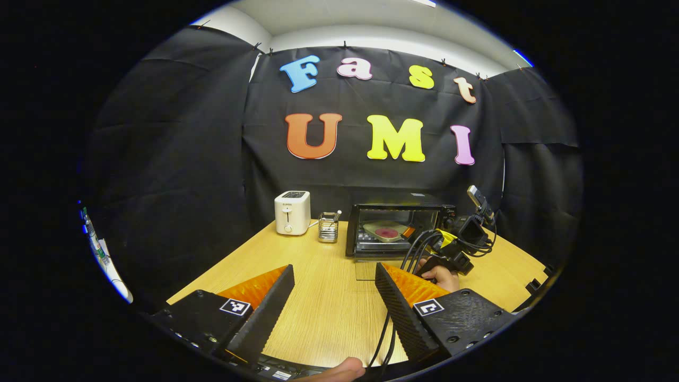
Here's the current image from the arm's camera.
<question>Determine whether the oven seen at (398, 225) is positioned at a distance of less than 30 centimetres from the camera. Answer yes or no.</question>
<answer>No</answer>
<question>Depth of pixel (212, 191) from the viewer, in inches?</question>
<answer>26.1</answer>
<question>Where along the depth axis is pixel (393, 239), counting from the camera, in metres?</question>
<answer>0.493</answer>
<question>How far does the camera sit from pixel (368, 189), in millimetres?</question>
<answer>883</answer>
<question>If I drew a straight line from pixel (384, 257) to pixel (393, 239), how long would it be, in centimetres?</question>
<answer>7.3</answer>
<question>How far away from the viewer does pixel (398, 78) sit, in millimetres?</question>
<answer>799</answer>
